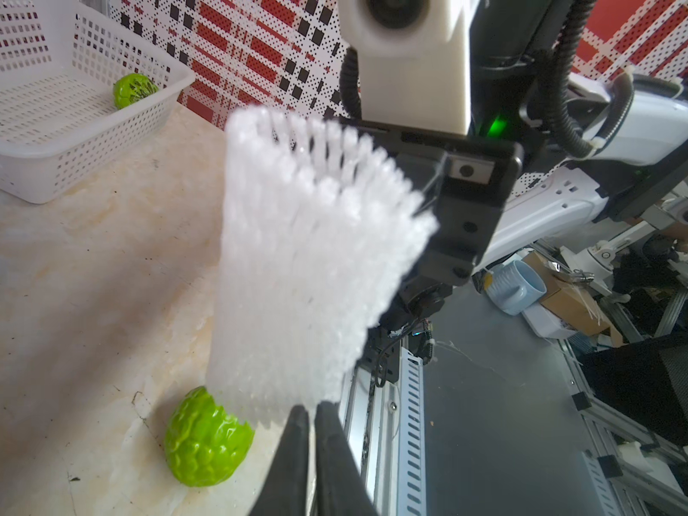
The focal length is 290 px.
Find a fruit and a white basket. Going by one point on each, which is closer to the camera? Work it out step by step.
Fruit: pixel (207, 443), depth ≈ 23.0 cm
White basket: pixel (6, 70), depth ≈ 43.7 cm
Comparison: 23.0 < 43.7
Answer: fruit
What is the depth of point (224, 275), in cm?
8.4
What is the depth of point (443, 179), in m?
0.142
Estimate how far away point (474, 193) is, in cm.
14.0
